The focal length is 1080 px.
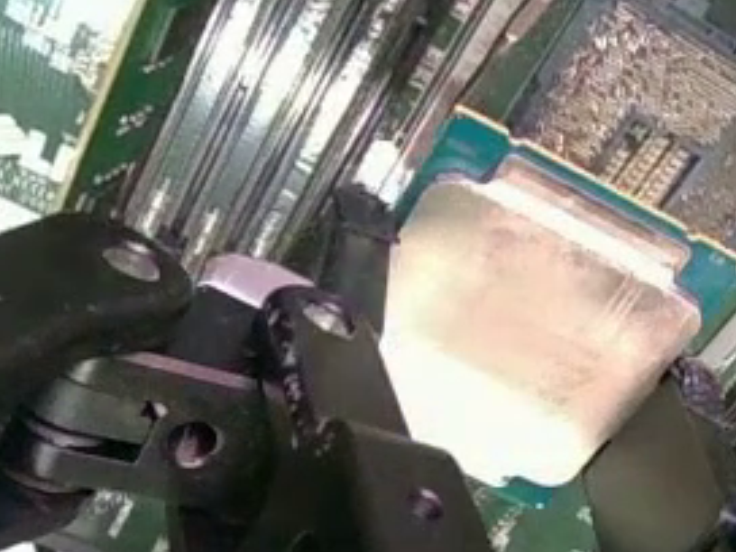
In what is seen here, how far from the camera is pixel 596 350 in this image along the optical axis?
0.14m

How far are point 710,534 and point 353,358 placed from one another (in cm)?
5.0

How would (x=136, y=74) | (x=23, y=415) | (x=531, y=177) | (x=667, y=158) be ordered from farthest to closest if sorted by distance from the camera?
1. (x=667, y=158)
2. (x=136, y=74)
3. (x=531, y=177)
4. (x=23, y=415)

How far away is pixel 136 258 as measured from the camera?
0.355ft

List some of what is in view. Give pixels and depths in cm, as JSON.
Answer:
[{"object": "cpu", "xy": [531, 293], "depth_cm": 14.1}]

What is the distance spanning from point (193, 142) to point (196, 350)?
0.293 ft

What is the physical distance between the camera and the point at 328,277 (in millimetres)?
129

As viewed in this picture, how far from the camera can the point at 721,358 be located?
0.21 meters

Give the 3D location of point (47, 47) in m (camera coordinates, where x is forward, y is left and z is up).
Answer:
(0.190, 0.054, 0.038)

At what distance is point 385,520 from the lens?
0.08 m

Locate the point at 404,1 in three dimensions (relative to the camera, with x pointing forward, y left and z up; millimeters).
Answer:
(179, -6, 44)

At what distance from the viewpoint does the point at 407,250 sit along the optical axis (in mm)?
138

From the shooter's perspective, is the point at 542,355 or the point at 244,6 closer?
the point at 542,355

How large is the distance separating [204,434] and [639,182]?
10.7 cm

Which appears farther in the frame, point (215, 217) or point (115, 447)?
point (215, 217)

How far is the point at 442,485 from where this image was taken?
0.289ft

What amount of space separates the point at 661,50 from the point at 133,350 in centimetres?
10.9

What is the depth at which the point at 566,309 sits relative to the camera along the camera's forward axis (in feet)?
0.47
